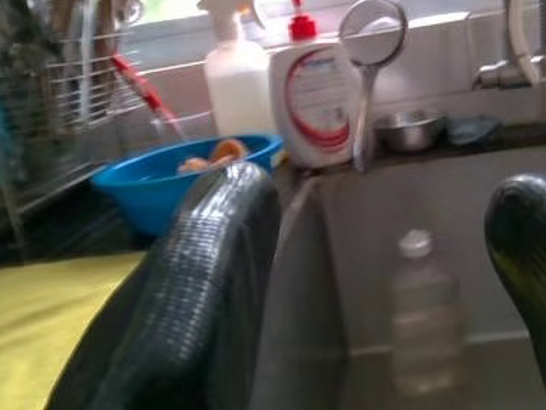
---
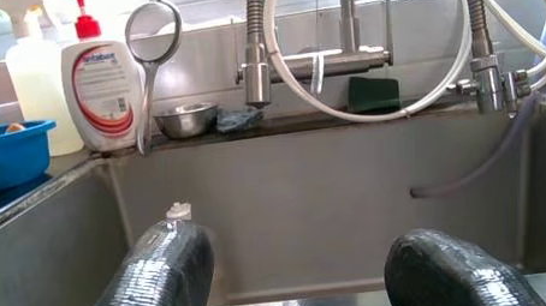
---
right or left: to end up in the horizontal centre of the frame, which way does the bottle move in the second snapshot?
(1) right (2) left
1
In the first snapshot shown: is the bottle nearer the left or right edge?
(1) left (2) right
2
